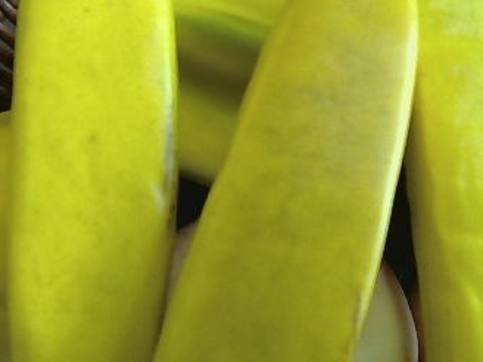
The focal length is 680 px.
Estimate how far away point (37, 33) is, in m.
0.149
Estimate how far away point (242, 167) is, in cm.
14.0
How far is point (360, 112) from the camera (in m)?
0.139
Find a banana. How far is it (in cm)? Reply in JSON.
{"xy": [270, 303], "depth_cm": 13.3}
